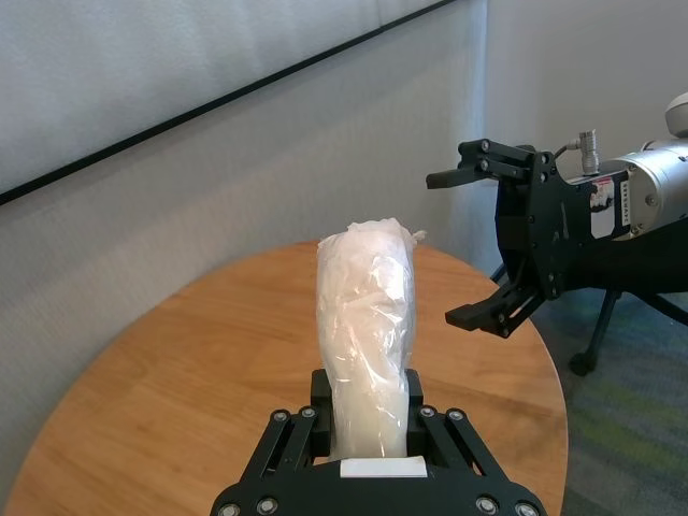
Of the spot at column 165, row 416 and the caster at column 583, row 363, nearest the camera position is the spot at column 165, row 416.
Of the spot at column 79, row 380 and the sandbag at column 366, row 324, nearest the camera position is the sandbag at column 366, row 324.
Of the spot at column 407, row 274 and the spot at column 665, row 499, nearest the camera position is the spot at column 407, row 274.
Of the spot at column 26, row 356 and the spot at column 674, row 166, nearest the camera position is the spot at column 674, row 166.
